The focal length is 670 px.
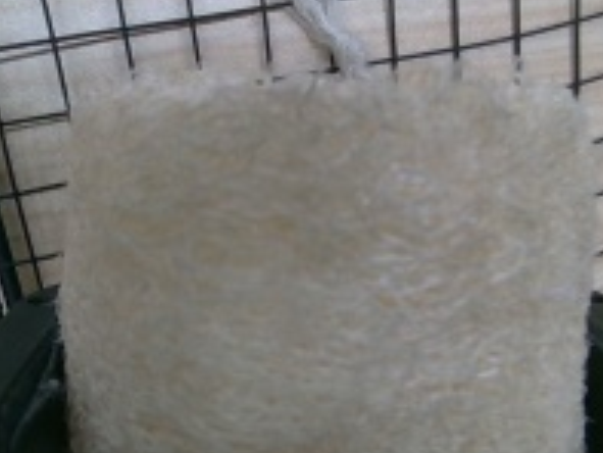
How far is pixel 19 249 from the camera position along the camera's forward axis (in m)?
0.128

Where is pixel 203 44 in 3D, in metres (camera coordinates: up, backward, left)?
(0.034, -0.128, 0.019)

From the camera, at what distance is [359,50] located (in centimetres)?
13.4

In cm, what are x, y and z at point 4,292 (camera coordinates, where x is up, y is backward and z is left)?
(-1.3, -12.7, 5.9)

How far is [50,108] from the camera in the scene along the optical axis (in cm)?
12.4

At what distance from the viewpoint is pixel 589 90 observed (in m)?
0.147

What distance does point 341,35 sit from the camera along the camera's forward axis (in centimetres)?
13.3

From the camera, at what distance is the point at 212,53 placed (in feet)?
0.423

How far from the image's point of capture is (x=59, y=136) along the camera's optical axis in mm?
126

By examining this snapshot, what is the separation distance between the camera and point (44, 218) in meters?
0.128

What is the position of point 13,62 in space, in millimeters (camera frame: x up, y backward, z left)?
(30, -121, 53)

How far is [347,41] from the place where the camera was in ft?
0.437
